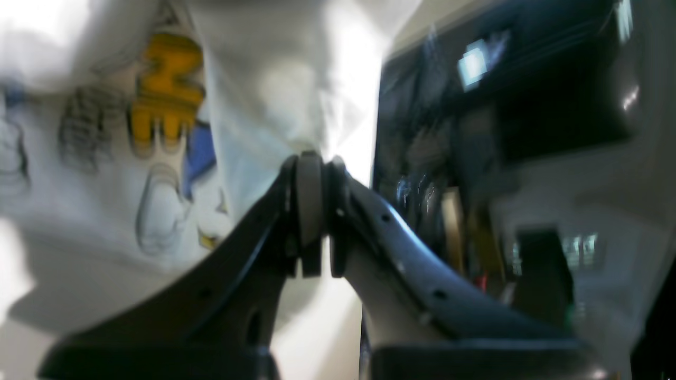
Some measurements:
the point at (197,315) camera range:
5.2 cm.
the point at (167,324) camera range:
5.0 cm.
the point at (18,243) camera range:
17.3 cm.
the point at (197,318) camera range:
5.2 cm.
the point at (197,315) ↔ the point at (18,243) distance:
20.8 cm.
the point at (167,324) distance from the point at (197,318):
0.5 cm.
